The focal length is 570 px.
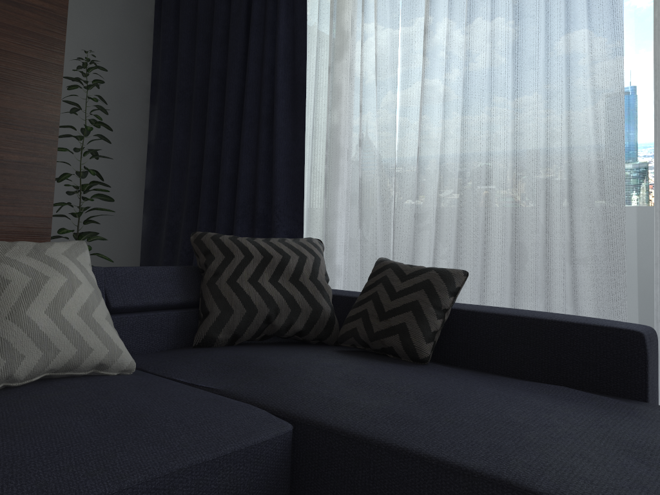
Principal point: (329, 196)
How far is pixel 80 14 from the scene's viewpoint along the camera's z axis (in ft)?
13.1

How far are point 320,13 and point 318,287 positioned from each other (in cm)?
188

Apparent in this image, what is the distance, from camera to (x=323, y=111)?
342 centimetres

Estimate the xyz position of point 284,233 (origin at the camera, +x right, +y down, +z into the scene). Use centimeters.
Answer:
(-27, 22, 341)

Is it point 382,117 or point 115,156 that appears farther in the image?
point 115,156

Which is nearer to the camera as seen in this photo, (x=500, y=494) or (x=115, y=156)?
(x=500, y=494)

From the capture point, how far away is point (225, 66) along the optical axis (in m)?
3.92

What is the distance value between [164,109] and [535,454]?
370 cm

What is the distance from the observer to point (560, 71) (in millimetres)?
2559

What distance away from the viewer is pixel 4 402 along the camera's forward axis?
1.32m

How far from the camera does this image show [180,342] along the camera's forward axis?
6.99ft

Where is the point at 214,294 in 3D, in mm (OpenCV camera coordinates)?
(-439, 370, 2161)

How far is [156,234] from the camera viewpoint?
13.9ft

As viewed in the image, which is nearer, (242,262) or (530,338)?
(530,338)

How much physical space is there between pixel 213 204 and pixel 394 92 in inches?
59.7

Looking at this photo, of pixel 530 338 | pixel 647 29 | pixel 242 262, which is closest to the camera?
pixel 530 338

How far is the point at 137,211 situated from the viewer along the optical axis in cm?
430

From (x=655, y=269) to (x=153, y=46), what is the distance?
3.73 meters

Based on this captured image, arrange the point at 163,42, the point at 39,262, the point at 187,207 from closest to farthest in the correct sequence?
the point at 39,262
the point at 187,207
the point at 163,42

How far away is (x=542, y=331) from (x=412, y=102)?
152 centimetres

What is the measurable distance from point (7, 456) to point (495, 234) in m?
2.15

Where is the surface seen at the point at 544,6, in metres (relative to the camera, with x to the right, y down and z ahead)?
(0.98, -0.86, 2.59)

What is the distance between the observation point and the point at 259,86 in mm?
3663
